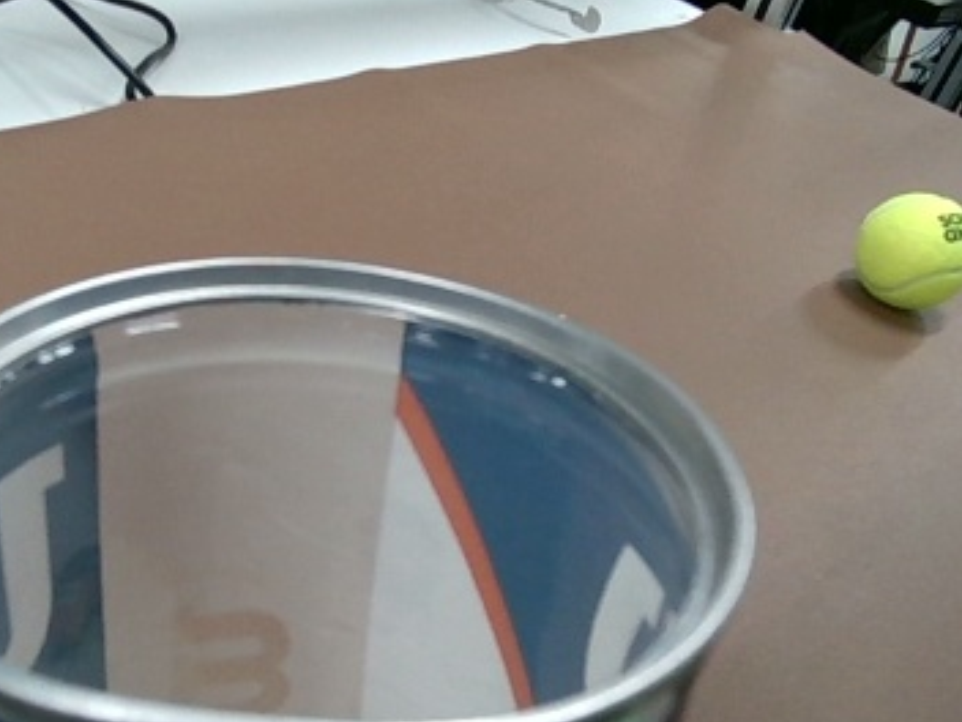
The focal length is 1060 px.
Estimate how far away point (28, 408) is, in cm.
13.4
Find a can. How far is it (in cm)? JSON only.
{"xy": [307, 589], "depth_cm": 16.2}
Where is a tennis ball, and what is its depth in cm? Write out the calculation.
Location: (919, 250)
Endpoints: (918, 192), (918, 310)
Span in the image = 310 - 192 = 118 px
Real span ~ 6.8 cm
Distance from the camera = focal length * real span / span in the image = 1060 * 6.8 / 118 = 61.1 cm
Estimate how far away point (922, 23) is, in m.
1.436
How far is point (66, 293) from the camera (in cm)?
13.5
